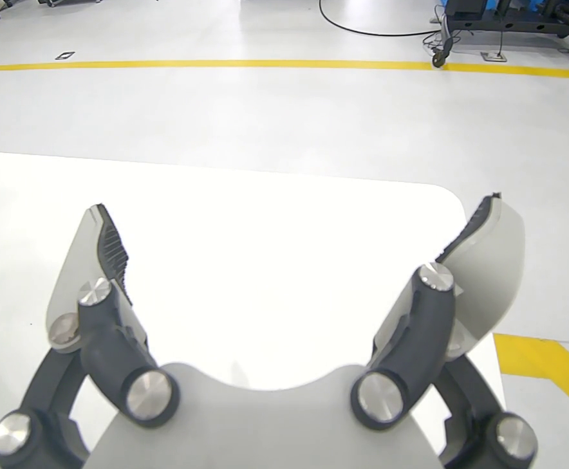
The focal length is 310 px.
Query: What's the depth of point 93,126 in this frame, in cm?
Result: 142.3 cm
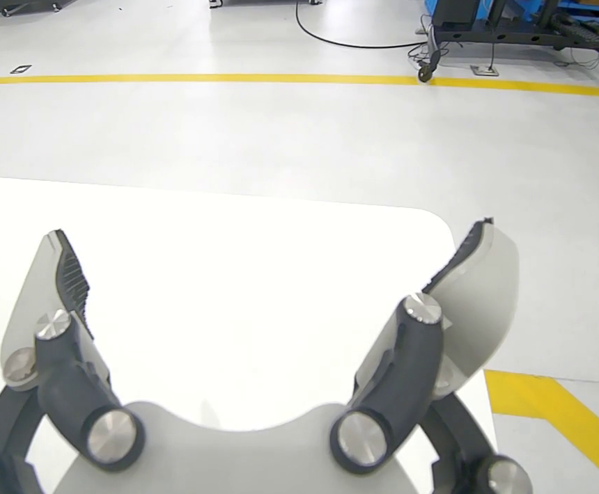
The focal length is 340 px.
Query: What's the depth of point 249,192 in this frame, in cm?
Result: 118.6 cm
